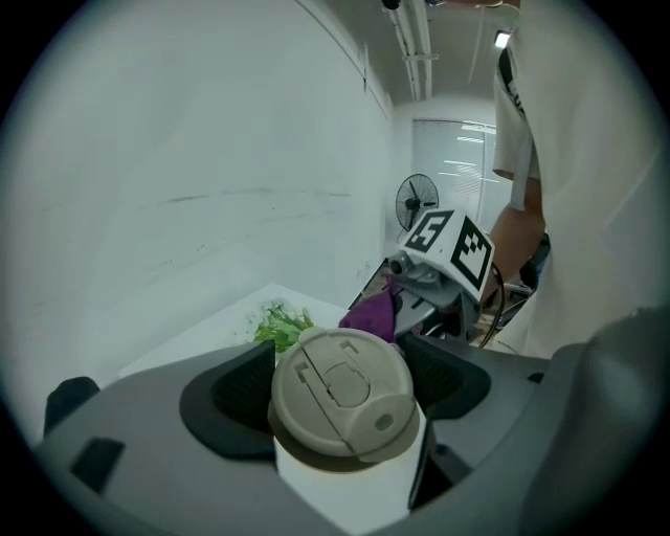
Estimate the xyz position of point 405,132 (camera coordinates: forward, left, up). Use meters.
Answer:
(1.798, -0.993, 1.940)

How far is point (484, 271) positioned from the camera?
11.1cm

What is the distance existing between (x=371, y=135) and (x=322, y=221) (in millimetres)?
1087

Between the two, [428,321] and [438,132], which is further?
[438,132]

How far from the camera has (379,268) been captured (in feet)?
7.542

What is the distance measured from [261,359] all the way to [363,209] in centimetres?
138.8

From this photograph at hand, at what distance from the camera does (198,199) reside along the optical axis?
0.304 metres

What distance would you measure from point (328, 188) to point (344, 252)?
1.545 ft

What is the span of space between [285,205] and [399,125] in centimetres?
246.5

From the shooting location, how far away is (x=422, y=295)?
133 millimetres

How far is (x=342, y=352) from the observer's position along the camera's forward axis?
0.093 meters

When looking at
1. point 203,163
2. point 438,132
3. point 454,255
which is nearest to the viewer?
point 454,255

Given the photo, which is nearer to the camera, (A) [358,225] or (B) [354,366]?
(B) [354,366]

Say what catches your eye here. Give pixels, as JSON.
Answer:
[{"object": "lidded takeaway cup", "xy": [340, 394]}]

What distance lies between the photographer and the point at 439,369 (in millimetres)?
65

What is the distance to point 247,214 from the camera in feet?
1.444

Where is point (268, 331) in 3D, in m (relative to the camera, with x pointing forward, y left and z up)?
(0.253, 0.121, -0.117)

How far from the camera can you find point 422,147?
5.965ft
